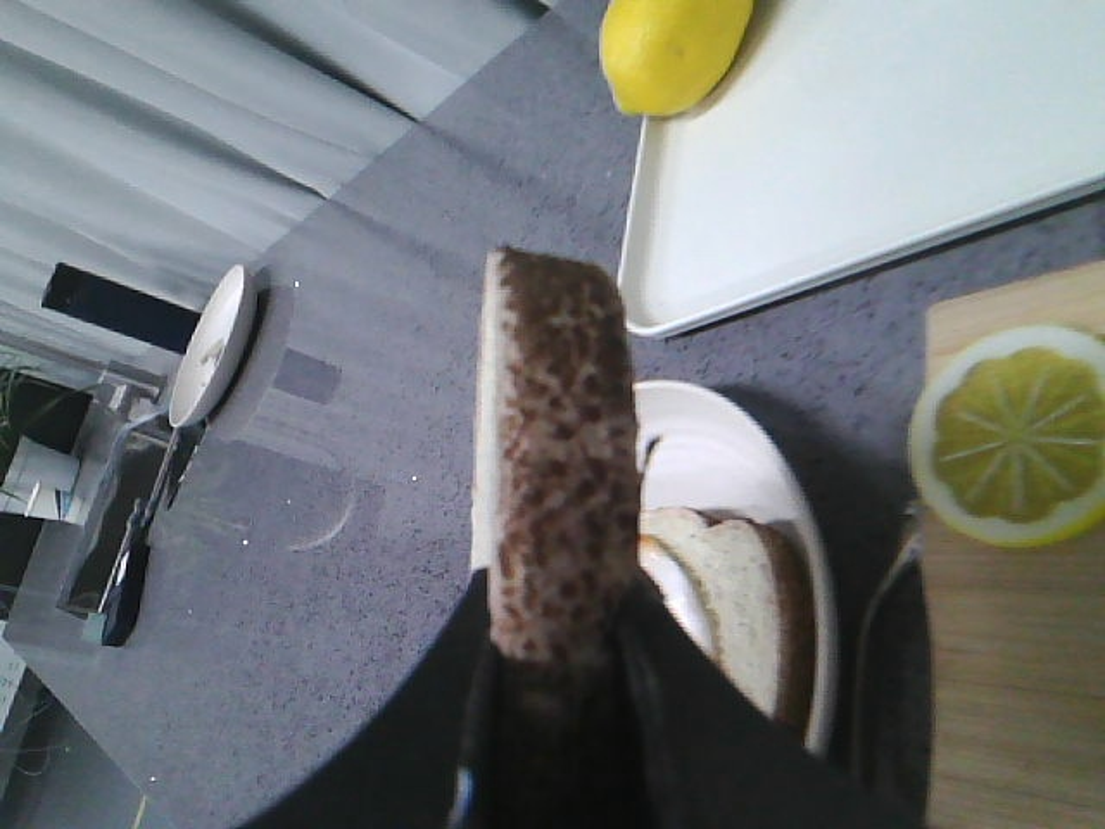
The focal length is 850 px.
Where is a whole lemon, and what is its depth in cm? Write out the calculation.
Pixel: (670, 47)
Edges: (599, 59), (734, 59)
Size in the image = 734 − 599 = 135 px
Real size ≈ 6.1 cm
Depth = focal length × real size ÷ size in the image = 850 × 6.1 ÷ 135 = 38.4 cm
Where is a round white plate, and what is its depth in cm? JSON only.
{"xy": [760, 475], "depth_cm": 27.2}
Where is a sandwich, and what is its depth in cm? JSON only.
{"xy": [745, 596], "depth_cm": 25.4}
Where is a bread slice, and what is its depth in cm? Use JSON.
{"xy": [555, 465], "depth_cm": 9.3}
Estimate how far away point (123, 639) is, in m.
0.903
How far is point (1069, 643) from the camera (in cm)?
18.7
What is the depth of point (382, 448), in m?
0.556
